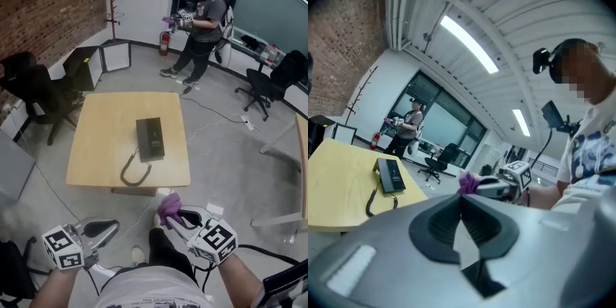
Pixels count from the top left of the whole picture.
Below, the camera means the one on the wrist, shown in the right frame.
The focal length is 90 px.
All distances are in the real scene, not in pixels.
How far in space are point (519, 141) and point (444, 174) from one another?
3.669 meters

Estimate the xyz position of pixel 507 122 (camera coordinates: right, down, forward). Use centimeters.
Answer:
(169.4, -117.1, 302.6)

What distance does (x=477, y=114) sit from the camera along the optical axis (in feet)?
10.683

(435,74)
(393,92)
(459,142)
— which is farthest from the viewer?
(459,142)

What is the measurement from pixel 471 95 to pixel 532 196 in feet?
10.645

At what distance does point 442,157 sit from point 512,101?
2447 mm

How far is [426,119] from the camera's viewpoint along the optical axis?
263.0 cm

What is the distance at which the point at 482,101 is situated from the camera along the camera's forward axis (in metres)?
2.762

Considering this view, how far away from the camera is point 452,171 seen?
11.701 ft

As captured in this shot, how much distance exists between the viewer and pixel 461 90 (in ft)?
8.214

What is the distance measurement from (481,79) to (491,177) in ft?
8.292

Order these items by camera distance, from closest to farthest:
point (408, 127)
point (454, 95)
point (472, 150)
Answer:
1. point (408, 127)
2. point (454, 95)
3. point (472, 150)

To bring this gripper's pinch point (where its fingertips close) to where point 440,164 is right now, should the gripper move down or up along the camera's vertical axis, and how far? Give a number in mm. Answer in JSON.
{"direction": "down", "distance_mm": 251}

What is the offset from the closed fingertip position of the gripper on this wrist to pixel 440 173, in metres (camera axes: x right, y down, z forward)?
(-0.751, 0.642, 2.987)

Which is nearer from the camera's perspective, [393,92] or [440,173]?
[393,92]

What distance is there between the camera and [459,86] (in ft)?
7.888

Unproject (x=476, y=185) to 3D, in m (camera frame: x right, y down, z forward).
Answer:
(0.031, 0.071, 0.192)

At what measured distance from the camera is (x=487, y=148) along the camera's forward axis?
141.55 inches

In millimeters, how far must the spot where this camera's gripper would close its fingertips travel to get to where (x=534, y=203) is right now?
266

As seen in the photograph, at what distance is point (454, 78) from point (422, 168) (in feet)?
9.765

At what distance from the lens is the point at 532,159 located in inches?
277.37

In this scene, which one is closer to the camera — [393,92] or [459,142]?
[393,92]

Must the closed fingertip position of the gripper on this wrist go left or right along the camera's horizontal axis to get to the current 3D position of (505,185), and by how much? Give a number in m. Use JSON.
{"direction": "right", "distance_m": 0.097}

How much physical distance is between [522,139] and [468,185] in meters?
4.359

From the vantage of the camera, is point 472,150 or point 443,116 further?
point 472,150

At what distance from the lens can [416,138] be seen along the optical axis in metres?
1.653

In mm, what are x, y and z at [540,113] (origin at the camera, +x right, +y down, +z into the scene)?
(1984, -986, 1760)
